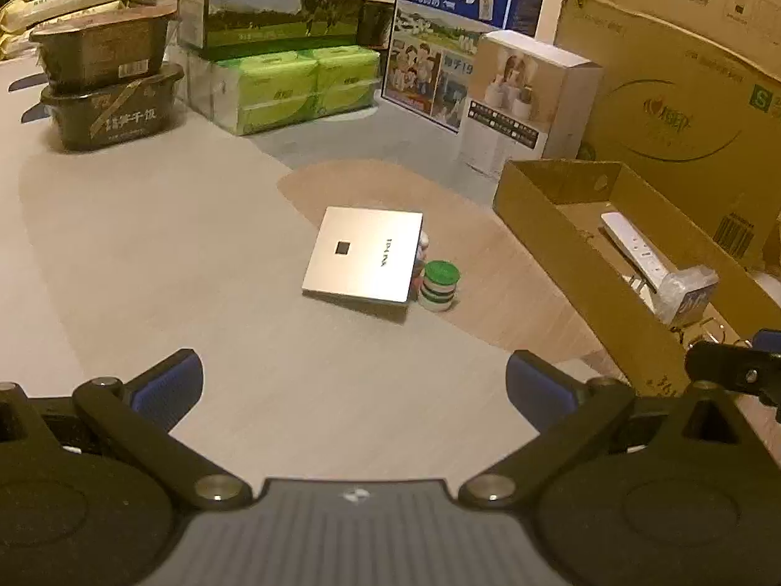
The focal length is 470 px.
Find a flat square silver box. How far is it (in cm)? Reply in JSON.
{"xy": [365, 257], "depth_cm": 38.5}
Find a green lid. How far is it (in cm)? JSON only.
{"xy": [441, 272], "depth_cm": 38.4}
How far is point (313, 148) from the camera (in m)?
0.61
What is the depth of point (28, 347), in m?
0.29
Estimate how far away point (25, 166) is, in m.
0.50
